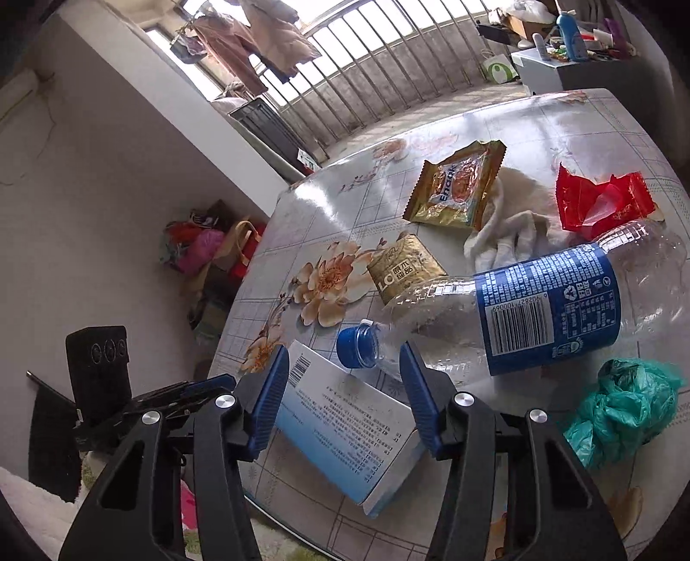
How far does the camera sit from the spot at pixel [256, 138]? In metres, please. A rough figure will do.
1.32 metres

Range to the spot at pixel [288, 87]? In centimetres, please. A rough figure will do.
193 centimetres

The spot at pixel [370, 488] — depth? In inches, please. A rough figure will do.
5 inches

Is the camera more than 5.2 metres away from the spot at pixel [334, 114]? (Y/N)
N

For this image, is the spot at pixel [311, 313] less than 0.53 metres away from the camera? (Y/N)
Y

